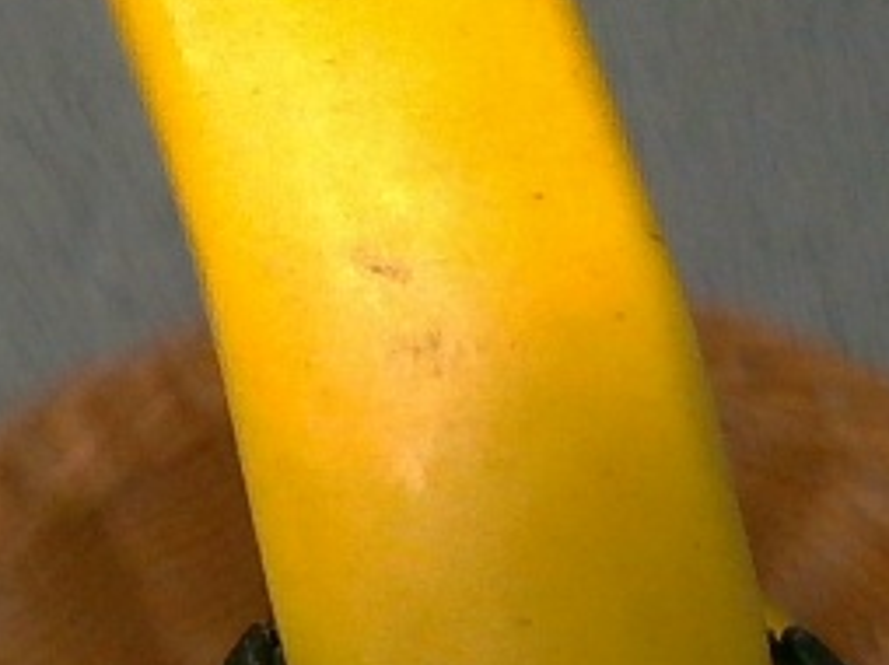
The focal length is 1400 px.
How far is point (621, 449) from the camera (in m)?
0.083
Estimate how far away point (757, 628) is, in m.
0.087
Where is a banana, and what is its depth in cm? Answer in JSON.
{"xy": [523, 621], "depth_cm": 8.0}
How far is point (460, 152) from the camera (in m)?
0.086
